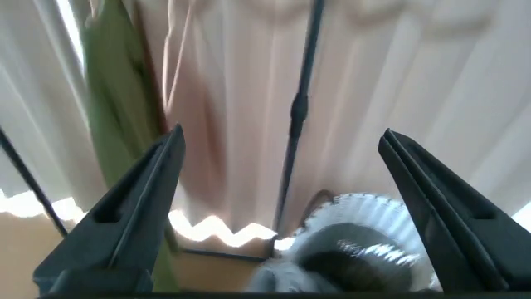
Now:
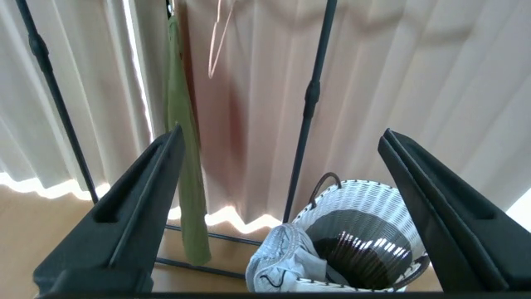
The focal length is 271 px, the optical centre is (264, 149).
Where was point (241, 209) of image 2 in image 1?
[226, 218]
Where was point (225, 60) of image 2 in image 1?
[195, 62]
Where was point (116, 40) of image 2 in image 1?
[55, 45]
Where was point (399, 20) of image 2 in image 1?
[401, 11]
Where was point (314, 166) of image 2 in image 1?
[304, 174]
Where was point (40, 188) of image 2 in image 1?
out of view
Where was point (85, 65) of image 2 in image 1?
[21, 76]
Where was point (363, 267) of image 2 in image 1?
[361, 278]
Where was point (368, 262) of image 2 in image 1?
[366, 272]
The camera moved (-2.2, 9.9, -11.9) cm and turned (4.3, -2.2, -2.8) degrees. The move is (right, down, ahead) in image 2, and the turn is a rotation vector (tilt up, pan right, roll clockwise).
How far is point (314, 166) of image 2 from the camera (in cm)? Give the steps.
Same point in image 1: (304, 174)
Lens distortion: small
With the camera's turn undone = (304, 174) rotated by (-4.3, 2.2, 2.8) degrees = (313, 197)
Disparity in y = 197 - 166 = 31 px
Pixels from centre = 197 - 149 = 48 px
Depth = (focal length * move down - pixels from centre * move ahead) / disparity = (271 * 9.9 - 48 * (-11.9)) / 31 = (2682.9 - (-571.2)) / 31 = 3254.1 / 31 = 105.0 cm
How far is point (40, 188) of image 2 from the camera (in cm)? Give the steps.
Same point in image 1: out of view, so can't triangulate
Estimated depth ≈ 123.3 cm
